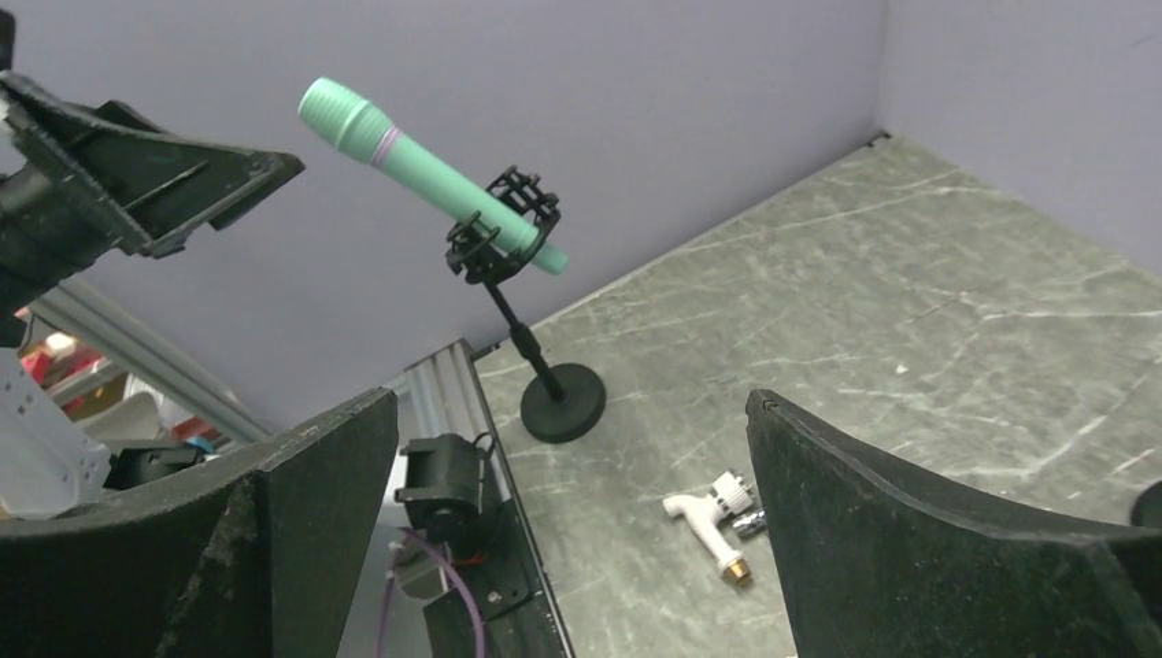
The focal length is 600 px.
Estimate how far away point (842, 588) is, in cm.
9.2
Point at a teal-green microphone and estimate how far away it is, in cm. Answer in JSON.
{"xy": [340, 115], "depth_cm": 43.4}
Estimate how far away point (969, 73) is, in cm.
71.2
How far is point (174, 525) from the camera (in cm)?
7.1
